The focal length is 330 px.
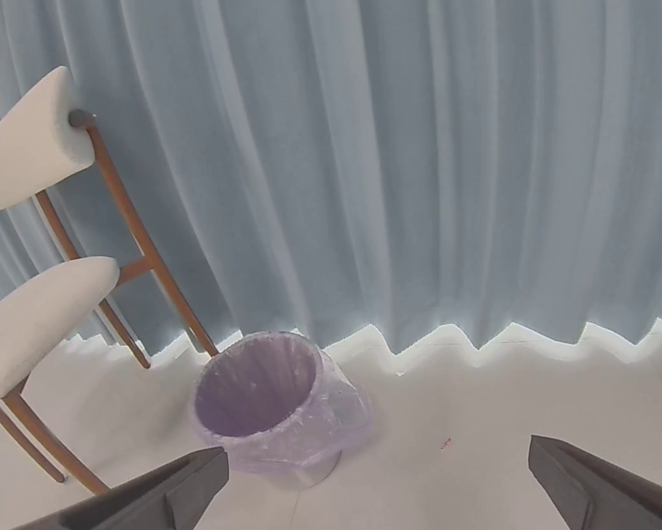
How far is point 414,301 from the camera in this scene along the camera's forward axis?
0.731m

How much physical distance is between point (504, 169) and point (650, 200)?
31.7 centimetres

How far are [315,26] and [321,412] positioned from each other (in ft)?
2.080

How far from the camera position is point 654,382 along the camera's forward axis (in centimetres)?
51.1

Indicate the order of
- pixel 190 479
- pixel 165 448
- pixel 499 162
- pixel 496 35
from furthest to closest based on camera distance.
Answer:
pixel 165 448 > pixel 499 162 > pixel 496 35 > pixel 190 479

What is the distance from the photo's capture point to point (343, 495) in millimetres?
525

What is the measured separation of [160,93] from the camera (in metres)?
0.576

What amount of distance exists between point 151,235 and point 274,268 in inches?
11.91

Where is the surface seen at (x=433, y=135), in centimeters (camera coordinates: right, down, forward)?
(17.5, -23.1, 54.4)

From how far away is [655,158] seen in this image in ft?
1.369

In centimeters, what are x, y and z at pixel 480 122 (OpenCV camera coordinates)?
(24.1, -24.2, 49.1)

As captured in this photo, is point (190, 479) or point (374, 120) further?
point (374, 120)

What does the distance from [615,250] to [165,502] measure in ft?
2.585

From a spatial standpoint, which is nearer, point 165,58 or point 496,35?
point 496,35

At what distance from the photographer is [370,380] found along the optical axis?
0.756 metres

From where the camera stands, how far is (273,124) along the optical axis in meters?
0.590

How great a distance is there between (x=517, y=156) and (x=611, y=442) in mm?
588

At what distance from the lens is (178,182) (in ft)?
2.182

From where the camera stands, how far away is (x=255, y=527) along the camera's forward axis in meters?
0.481

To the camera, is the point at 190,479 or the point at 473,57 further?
the point at 473,57

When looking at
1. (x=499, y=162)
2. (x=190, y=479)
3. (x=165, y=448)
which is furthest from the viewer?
(x=165, y=448)

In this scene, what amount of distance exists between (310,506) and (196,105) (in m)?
0.792

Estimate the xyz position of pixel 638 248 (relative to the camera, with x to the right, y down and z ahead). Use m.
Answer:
(0.634, -0.047, 0.508)
